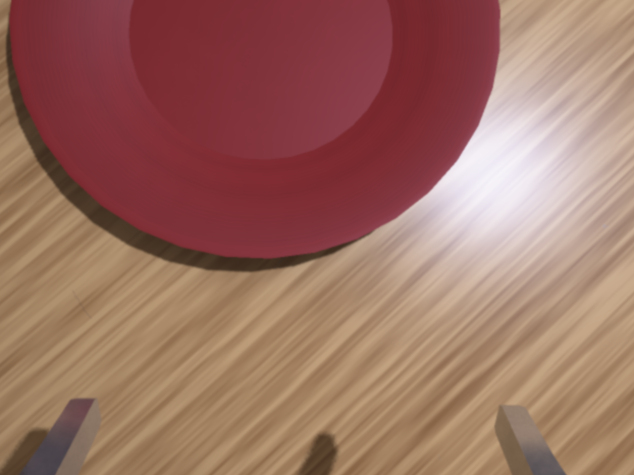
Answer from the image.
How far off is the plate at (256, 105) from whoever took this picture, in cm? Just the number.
24.4
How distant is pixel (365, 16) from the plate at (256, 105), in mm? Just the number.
67
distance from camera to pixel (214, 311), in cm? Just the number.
23.8
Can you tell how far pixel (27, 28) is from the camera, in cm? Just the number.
22.8
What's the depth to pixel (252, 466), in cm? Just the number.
23.2
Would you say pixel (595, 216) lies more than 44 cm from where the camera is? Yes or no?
no
